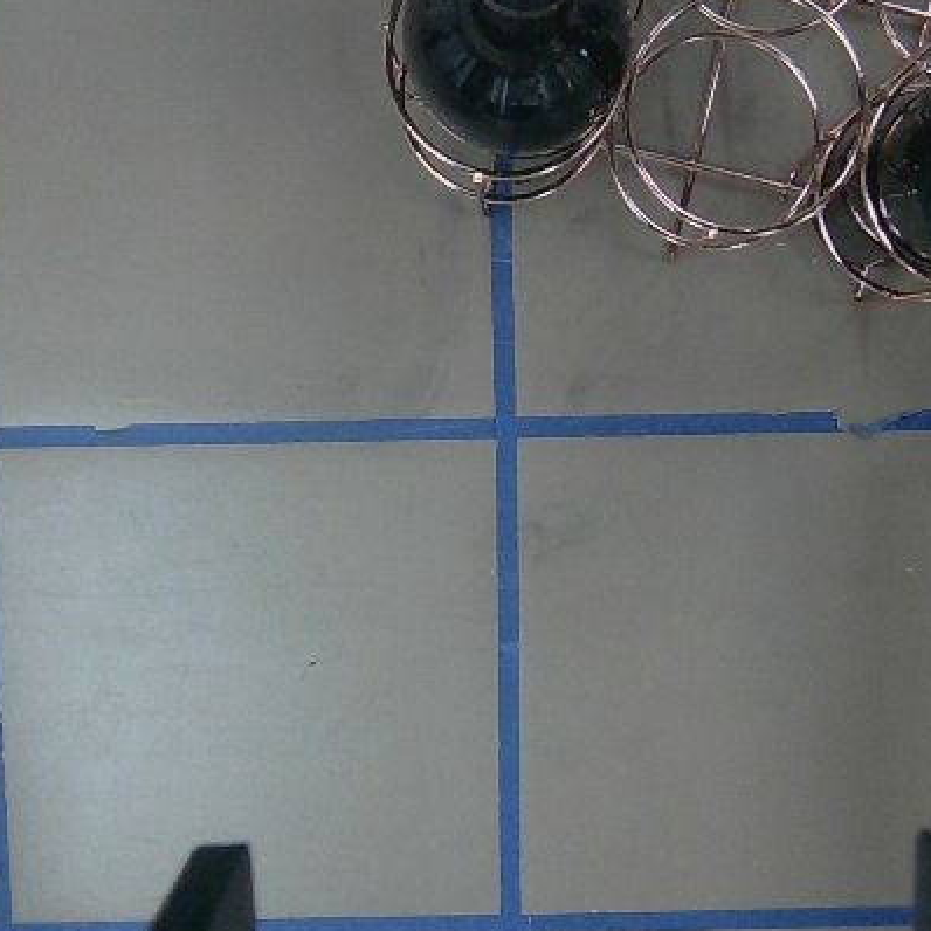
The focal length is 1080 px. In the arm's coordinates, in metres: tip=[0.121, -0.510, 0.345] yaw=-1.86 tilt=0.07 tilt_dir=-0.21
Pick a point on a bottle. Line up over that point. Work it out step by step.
Bottle: pixel (515, 10)
Where the gripper would land: (529, 566)
Gap right in the image ≈ -0.007 m
Gap up in the image ≈ 0.159 m
Image right, in the arm's axes = (cos(yaw), sin(yaw)) = (cos(-1.86), sin(-1.86)) = (-0.285, -0.958)
Image up, in the arm's axes = (-sin(yaw), cos(yaw)) = (0.958, -0.285)
Move = gap right × image right + gap up × image up = -0.007 × (-0.285, -0.958) + 0.159 × (0.958, -0.285) = (0.154, -0.039) m
Target = tip + move = (0.121, -0.510) + (0.154, -0.039) = (0.275, -0.549) m
Length of the move = √(0.154² + (-0.039)²) = 0.159 m
Lined up already (within 0.02 m)? 0.159 ≥ 0.02, so no
